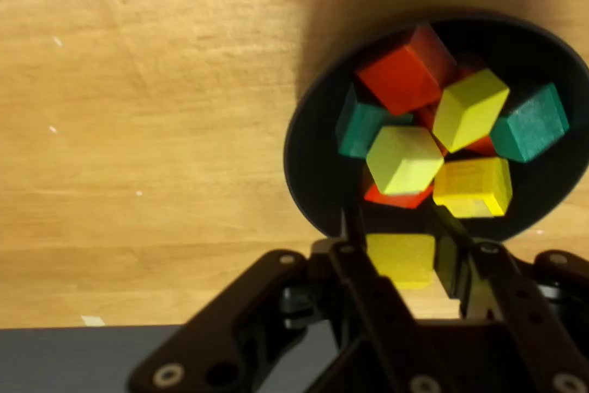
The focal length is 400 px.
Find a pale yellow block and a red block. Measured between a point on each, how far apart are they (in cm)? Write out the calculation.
Pale yellow block: at (404, 158), depth ≈ 22.5 cm
Red block: at (401, 79), depth ≈ 20.9 cm
Difference across the image ≈ 4.0 cm
Depth difference = 22.5 - 20.9 = 1.6 cm
Straight-line distance = sqrt(difference across the image^2 + depth difference^2) = sqrt(4.0^2 + 1.6^2) = 4.3 cm
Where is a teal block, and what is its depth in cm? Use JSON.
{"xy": [534, 126], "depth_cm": 22.2}
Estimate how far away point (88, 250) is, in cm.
38.9
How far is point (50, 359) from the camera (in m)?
0.54
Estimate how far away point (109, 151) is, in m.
0.30
